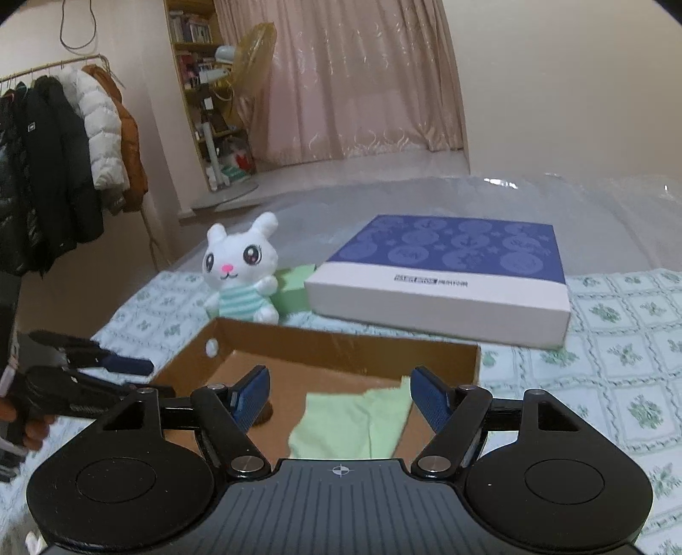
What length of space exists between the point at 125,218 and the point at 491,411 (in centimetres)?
165.8

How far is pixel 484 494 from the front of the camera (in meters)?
0.049

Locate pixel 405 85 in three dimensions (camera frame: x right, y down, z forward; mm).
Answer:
(371, -1207, 1533)

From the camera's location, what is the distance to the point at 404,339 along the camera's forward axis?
31.0 centimetres

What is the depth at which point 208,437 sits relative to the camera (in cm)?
7.2

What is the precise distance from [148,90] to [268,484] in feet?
6.236

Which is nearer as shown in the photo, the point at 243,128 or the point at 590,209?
the point at 590,209

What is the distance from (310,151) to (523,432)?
212.4 cm

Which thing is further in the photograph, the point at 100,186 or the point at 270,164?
the point at 270,164

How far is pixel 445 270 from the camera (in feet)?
1.340

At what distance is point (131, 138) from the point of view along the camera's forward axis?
922mm

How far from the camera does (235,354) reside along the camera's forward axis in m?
0.437

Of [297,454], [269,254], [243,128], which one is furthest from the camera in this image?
[243,128]

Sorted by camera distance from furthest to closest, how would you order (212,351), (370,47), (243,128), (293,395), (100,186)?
(243,128), (370,47), (100,186), (212,351), (293,395)

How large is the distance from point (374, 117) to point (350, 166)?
0.421m

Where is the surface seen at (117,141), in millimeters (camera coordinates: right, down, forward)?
(-789, -540, 824)

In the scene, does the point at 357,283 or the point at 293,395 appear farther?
the point at 357,283

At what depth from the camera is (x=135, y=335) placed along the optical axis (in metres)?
0.528

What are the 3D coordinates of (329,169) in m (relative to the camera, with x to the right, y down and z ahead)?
(-0.063, -0.671, 1.629)

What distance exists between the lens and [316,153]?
6.345 feet

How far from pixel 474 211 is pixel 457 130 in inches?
44.11

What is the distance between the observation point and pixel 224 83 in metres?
1.352

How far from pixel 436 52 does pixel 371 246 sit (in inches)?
60.25
